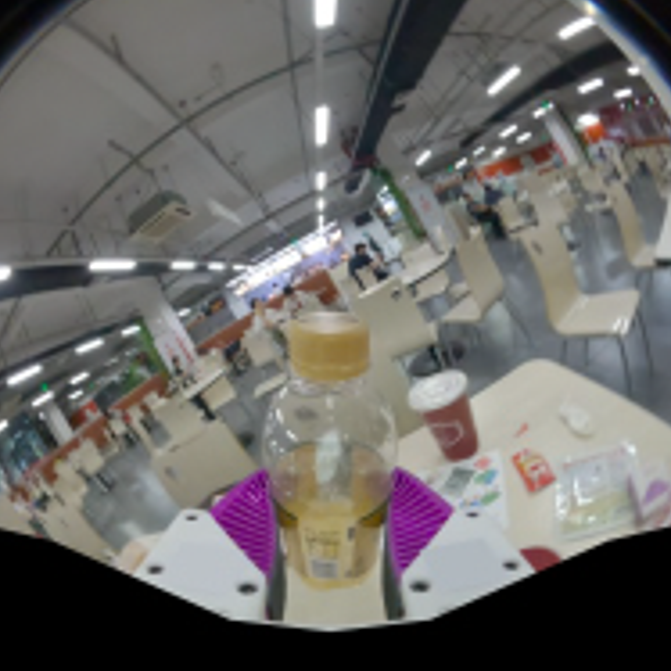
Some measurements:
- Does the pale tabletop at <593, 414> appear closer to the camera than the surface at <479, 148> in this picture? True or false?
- true
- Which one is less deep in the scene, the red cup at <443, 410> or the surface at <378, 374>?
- the red cup at <443, 410>
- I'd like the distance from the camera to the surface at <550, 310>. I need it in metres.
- roughly 1.113m
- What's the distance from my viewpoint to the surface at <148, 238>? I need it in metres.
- roughly 3.804m
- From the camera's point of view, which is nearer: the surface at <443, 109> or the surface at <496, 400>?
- the surface at <496, 400>
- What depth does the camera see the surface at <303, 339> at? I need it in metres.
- roughly 0.091m
